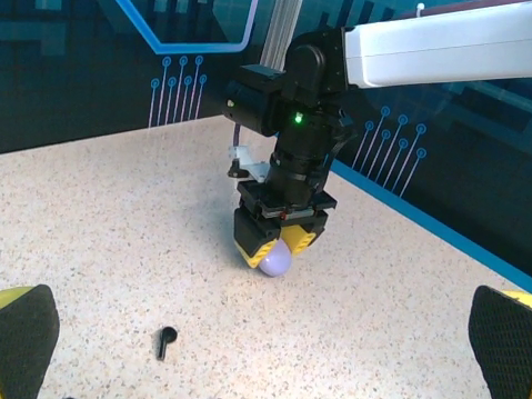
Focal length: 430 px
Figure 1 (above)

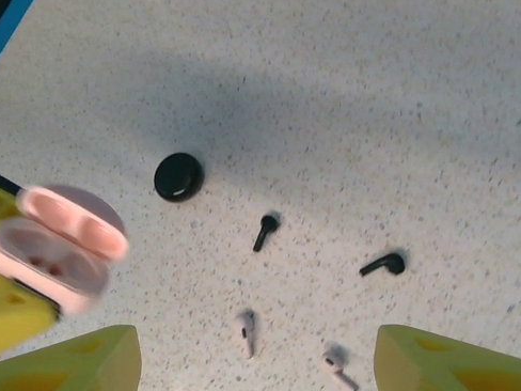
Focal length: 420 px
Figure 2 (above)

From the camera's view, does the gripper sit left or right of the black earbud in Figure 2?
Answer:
Left.
